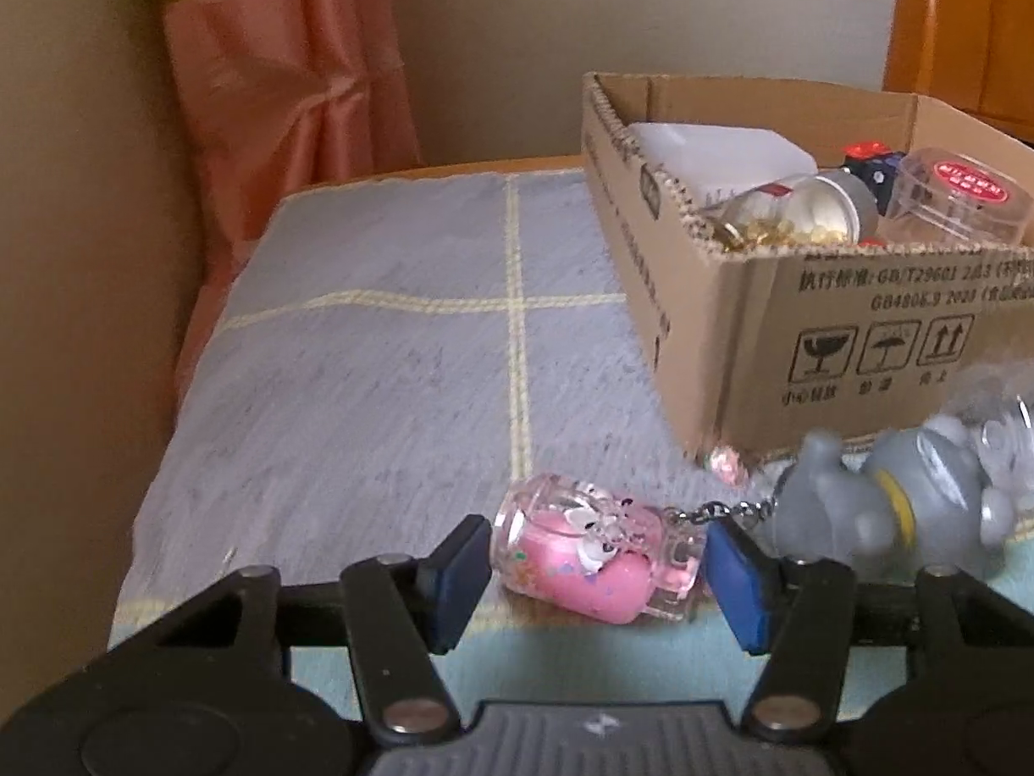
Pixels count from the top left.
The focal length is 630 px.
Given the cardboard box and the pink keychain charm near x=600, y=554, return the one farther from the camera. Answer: cardboard box
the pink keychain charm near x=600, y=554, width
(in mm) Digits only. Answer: 28
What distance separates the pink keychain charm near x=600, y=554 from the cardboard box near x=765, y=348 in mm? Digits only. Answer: 75
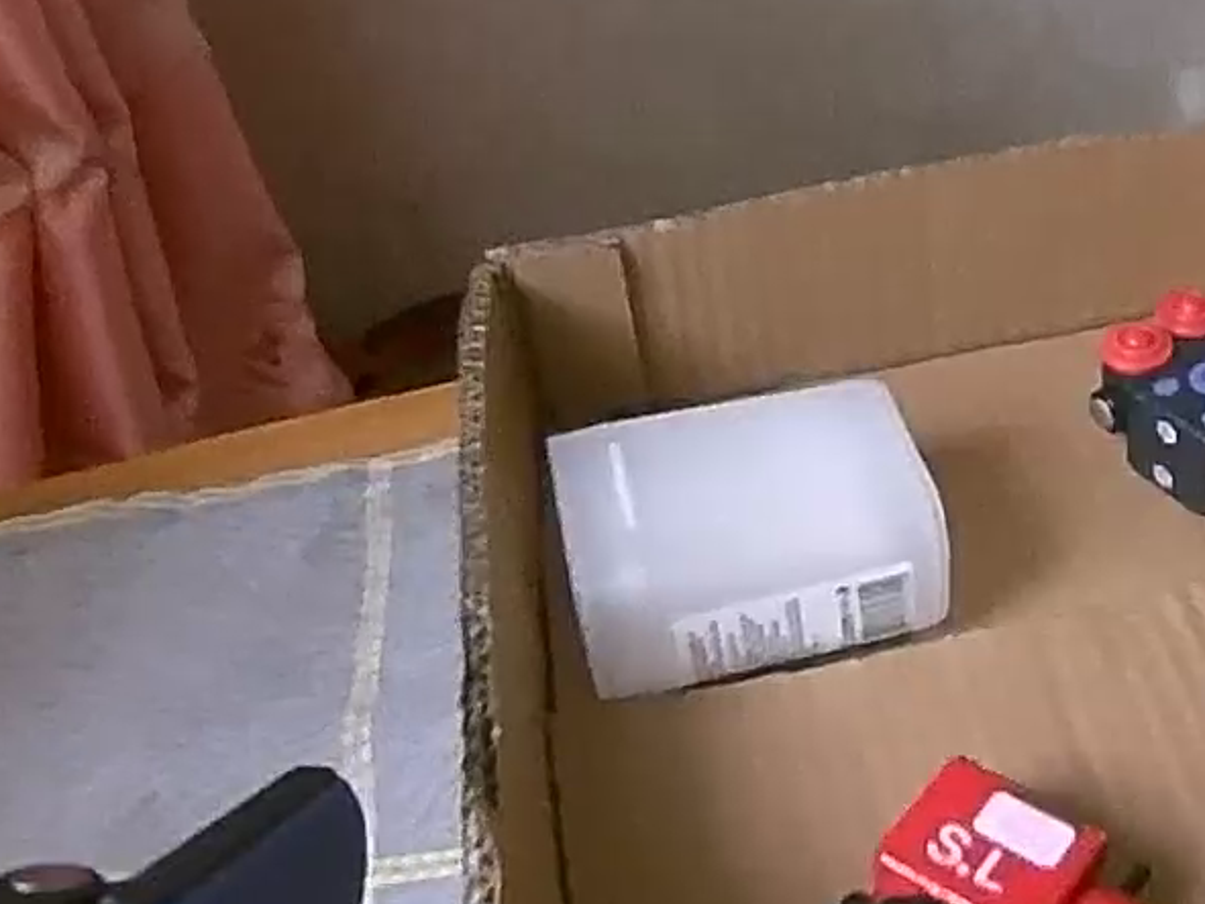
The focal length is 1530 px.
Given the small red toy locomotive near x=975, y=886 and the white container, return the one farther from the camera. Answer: white container
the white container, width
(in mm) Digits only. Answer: 82
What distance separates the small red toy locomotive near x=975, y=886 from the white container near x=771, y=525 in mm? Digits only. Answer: 98
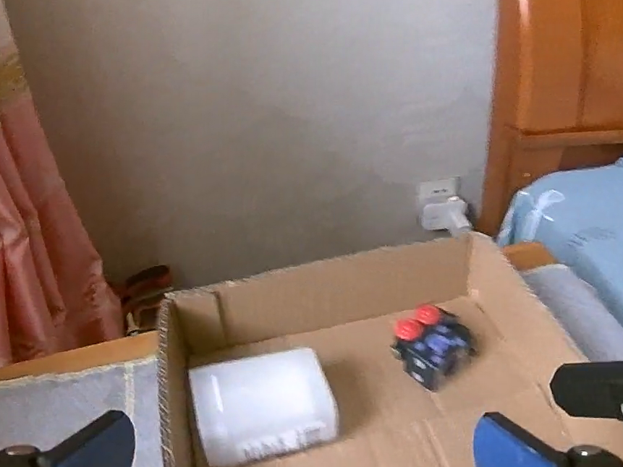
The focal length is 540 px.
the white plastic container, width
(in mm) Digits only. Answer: 84
